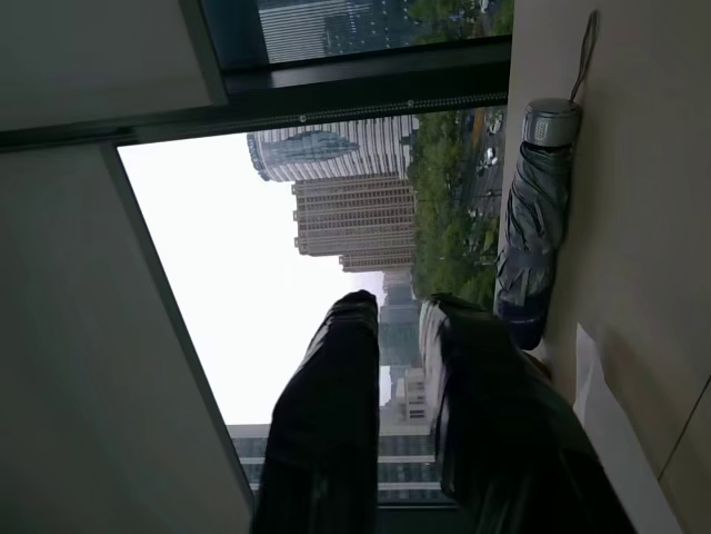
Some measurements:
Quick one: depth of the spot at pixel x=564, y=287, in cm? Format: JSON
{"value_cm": 37.2}
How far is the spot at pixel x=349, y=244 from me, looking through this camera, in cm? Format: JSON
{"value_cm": 110.8}
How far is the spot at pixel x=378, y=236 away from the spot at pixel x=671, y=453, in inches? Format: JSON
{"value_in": 35.9}
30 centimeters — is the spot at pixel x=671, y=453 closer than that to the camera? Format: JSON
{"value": true}
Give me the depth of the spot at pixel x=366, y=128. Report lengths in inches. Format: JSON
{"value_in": 38.6}
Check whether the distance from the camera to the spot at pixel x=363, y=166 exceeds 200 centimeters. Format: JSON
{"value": false}
